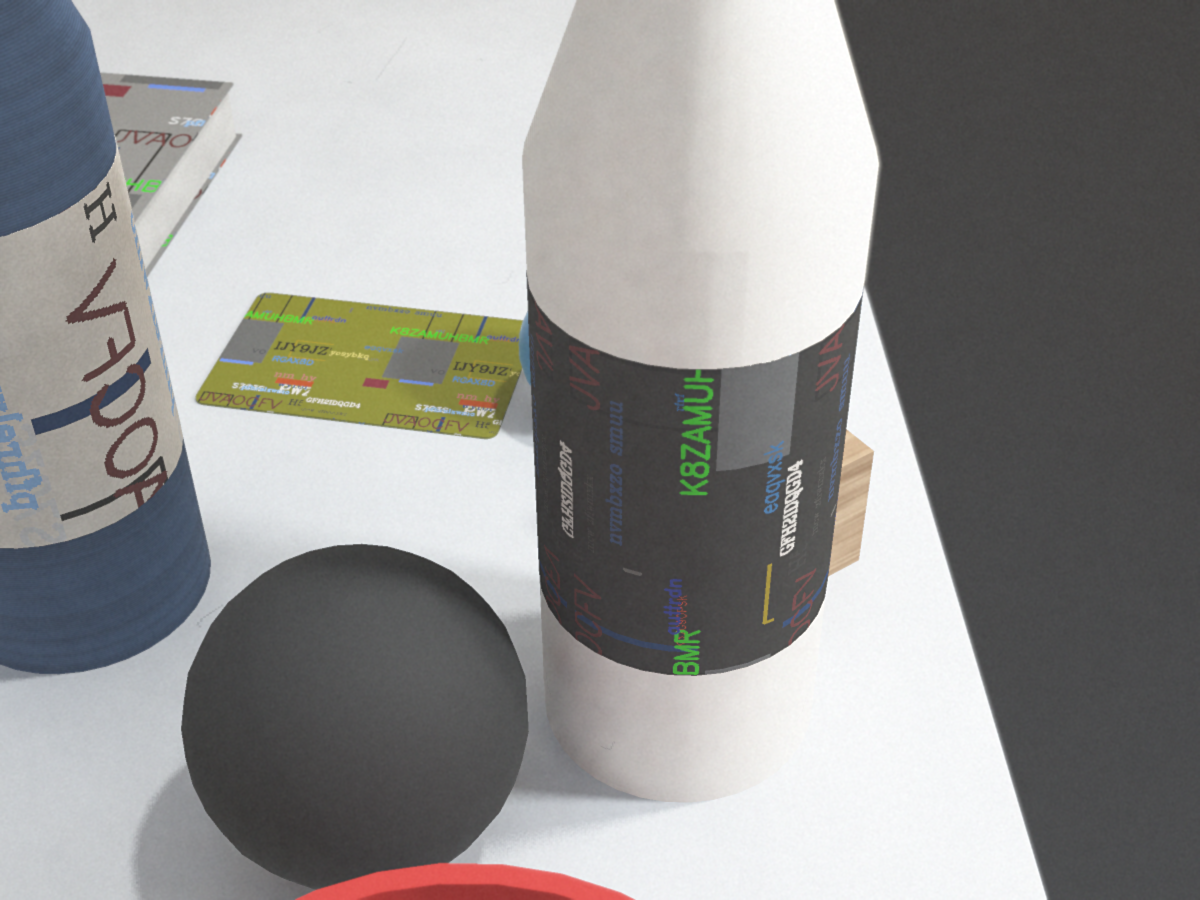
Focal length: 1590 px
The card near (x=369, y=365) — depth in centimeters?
45.1
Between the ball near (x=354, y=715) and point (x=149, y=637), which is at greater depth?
point (x=149, y=637)
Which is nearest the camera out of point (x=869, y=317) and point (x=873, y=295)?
point (x=869, y=317)
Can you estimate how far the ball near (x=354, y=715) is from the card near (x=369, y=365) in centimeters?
18.7
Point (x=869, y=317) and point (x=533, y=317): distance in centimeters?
21.0
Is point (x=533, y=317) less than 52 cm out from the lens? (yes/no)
Yes
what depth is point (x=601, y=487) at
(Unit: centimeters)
28.5
